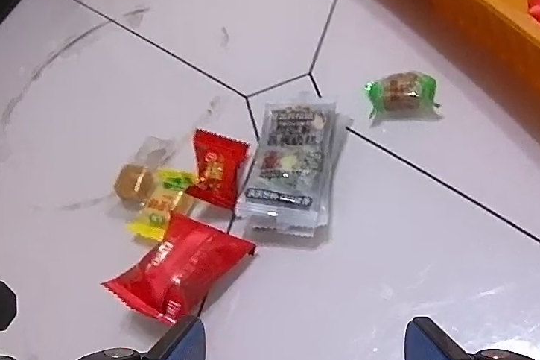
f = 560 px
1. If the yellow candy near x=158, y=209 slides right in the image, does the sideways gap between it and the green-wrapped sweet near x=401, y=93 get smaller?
yes
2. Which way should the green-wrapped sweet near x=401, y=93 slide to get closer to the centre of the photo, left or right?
left
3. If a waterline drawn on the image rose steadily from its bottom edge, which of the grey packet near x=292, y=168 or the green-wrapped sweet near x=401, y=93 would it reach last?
the green-wrapped sweet
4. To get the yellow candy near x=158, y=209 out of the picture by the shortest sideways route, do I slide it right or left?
left
